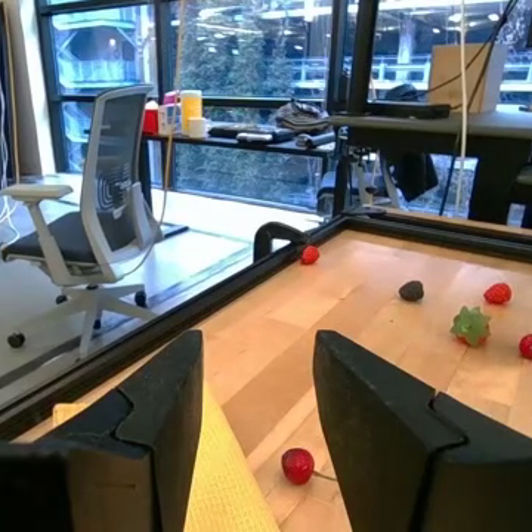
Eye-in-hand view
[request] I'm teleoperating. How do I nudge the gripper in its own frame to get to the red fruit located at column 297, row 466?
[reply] Right 0.043 m / down 0.172 m / forward 0.153 m.
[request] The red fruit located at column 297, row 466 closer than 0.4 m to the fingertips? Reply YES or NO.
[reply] YES.
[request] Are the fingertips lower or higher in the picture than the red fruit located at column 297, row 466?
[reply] Higher.
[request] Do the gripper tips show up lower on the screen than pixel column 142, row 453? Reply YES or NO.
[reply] NO.
